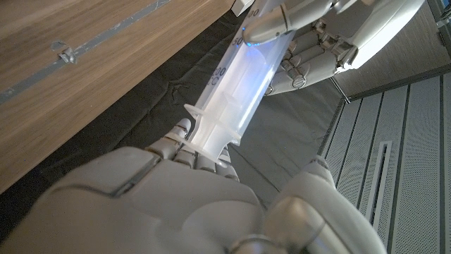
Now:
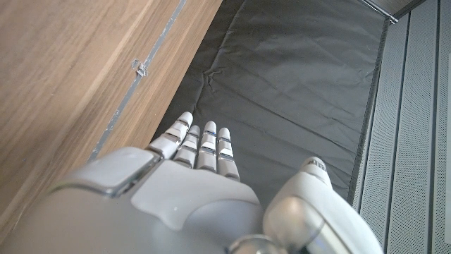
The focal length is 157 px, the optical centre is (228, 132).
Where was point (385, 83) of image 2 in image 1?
[335, 148]
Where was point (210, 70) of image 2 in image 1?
[178, 81]
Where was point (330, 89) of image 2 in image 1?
[286, 139]
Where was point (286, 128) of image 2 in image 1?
[237, 163]
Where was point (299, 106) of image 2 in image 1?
[255, 146]
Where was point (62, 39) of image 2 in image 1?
out of view
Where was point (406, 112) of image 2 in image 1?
[344, 178]
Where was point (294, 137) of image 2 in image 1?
[242, 174]
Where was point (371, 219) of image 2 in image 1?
out of view
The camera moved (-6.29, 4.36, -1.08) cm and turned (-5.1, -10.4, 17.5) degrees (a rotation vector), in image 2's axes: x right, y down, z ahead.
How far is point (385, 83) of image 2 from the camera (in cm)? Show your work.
Match in image 1: (335, 148)
Lens distortion: small
Without the rotation = (335, 148) rotated by (5.1, 10.4, -17.5) degrees = (381, 92)
Parallax in y = 92 − 83 = 9 px, too small to triangulate
Estimated depth ≈ 152.3 cm
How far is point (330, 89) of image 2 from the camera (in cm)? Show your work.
Match in image 1: (286, 139)
Lens distortion: small
Without the rotation = (286, 139) rotated by (5.1, 10.4, -17.5) degrees = (318, 101)
Parallax in x = 318 − 330 = -12 px
Pixels from centre = 318 − 228 = 90 px
Depth = (focal length × move right − pixels from centre × move ahead) / parallax = (157 × (-6.29) − 90 × (-1.08)) / (-12) = (-987.53 − (-97.2)) / (-12) = -890.33 / (-12) = 74.2 cm
